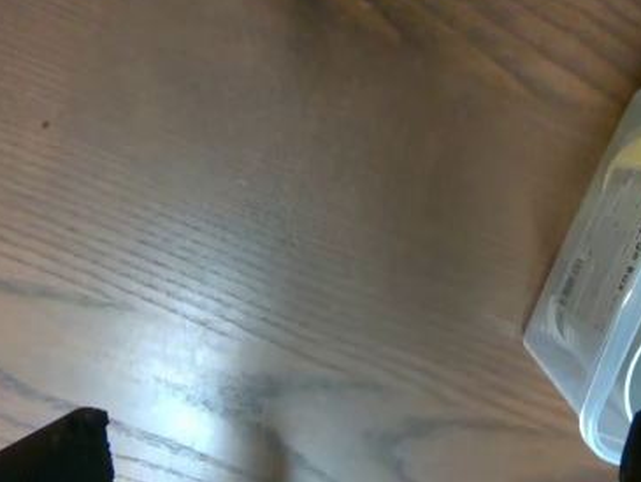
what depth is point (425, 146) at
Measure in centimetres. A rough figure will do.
Approximately 30 cm.
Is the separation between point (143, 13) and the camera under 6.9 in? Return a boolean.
False
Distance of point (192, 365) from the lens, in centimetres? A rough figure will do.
Approximately 32 cm.
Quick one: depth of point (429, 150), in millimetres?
Approximately 303 mm.
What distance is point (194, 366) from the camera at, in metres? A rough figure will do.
Approximately 0.32 m.
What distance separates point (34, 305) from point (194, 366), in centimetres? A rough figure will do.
Approximately 9 cm.
